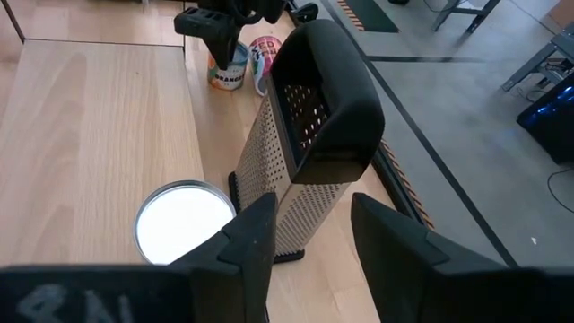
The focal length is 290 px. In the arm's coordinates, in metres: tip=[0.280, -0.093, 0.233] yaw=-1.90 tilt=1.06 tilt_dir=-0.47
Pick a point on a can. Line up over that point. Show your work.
Can: at (264, 48)
Going straight down, the gripper lands at: (242, 317)
Error right in the image ≈ -0.007 m, ignoring height (the point only appears right of the landing spot because of the viewpoint)
Error up in the image ≈ 0.391 m
Image right, in the arm's axes = (cos(yaw), sin(yaw)) = (cos(-1.90), sin(-1.90)) = (-0.323, -0.946)
Image up, in the arm's axes = (-sin(yaw), cos(yaw)) = (0.946, -0.323)
Move = error right × image right + error up × image up = -0.007 × (-0.323, -0.946) + 0.391 × (0.946, -0.323) = (0.372, -0.120) m
Target = tip + move = (0.280, -0.093) + (0.372, -0.120) = (0.652, -0.213) m
Length of the move = √(0.372² + (-0.120)²) = 0.391 m
Lined up before the move (within 0.02 m)? 0.391 ≥ 0.02, so no
